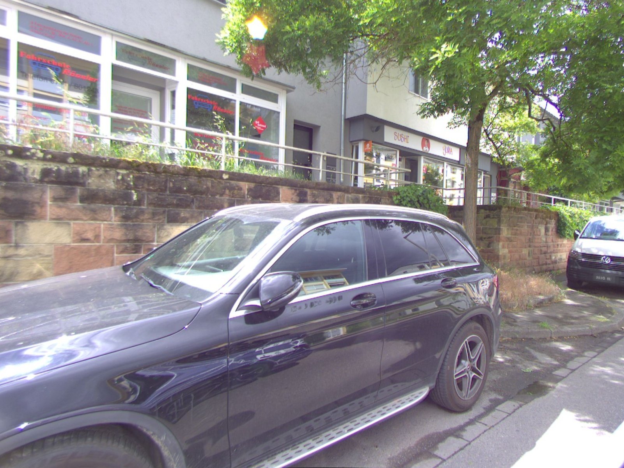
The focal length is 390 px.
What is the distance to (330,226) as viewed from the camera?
8.85 feet

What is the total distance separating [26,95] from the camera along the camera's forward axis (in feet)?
11.6

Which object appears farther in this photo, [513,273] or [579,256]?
[579,256]

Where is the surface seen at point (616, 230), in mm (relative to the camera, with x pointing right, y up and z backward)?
(8450, 94, -10464)

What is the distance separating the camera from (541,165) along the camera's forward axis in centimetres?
1062

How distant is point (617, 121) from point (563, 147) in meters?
4.11

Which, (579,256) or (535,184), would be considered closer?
(579,256)

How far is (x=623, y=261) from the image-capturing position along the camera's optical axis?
342 inches

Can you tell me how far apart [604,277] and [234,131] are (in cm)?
916

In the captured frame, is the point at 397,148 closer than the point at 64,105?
No

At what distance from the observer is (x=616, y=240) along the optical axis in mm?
9126

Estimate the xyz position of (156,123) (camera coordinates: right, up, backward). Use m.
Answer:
(-1.70, 1.17, -4.28)

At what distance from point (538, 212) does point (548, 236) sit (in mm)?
1047

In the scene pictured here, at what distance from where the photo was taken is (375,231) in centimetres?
269

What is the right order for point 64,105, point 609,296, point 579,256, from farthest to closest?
point 579,256
point 609,296
point 64,105

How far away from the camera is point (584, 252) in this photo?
31.0 feet

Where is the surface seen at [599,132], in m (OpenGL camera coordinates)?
(3.96, 1.34, -5.18)

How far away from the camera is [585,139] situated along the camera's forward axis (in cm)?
551

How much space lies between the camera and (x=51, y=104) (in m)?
3.69

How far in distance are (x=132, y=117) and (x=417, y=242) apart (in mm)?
3128

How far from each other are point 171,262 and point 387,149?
1147 centimetres

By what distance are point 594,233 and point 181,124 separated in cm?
1040

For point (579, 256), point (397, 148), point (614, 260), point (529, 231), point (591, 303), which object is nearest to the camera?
point (591, 303)
